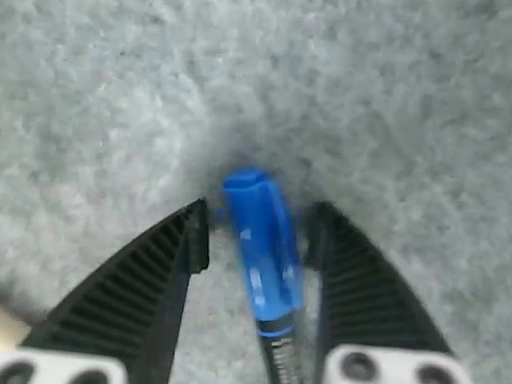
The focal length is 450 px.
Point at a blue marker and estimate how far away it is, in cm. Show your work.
Location: (259, 214)
Endpoints: (245, 281), (299, 269)
Size in the image = √((299 - 245)² + (281 - 269)²) = 55 px
Real size ≈ 1.5 cm
Depth = focal length × real size / size in the image = 450 × 1.5 / 55 = 12.3 cm
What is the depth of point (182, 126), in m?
0.12
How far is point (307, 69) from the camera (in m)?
0.11
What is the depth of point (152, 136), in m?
0.12
